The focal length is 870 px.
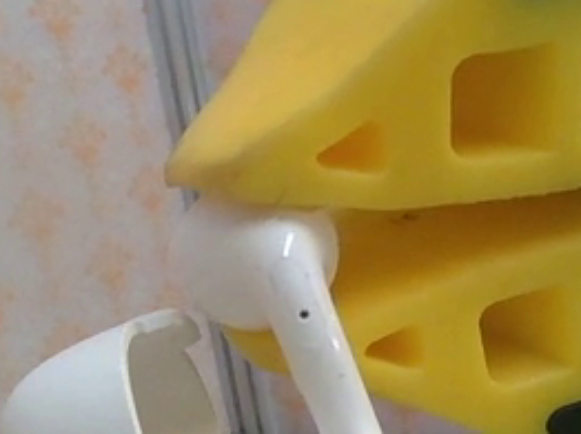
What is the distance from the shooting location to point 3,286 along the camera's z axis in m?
0.78

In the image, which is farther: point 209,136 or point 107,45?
point 107,45

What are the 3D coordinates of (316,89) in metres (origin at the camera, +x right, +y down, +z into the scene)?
(0.002, -0.011, 0.079)

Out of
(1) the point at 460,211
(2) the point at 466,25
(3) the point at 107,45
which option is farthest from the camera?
(3) the point at 107,45

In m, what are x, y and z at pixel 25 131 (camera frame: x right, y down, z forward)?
(-0.239, -0.076, 0.814)

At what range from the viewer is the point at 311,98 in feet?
0.26

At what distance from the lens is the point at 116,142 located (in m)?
0.90

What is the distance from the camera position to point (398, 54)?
77mm

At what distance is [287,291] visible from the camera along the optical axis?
7.8cm

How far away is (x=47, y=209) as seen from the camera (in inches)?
32.57

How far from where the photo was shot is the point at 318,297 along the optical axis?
0.08 m

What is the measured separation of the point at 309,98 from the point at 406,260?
2.2cm

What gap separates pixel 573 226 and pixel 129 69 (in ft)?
2.84

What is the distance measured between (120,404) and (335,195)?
0.03 m

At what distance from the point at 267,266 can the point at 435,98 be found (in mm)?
21

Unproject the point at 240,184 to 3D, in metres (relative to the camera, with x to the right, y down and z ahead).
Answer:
(-0.004, -0.003, 0.081)

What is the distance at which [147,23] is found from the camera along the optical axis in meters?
0.95

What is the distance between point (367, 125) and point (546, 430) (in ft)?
0.13

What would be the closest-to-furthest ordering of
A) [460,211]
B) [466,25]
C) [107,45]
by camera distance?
1. [466,25]
2. [460,211]
3. [107,45]

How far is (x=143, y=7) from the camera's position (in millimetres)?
942

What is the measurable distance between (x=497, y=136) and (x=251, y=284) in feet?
0.09
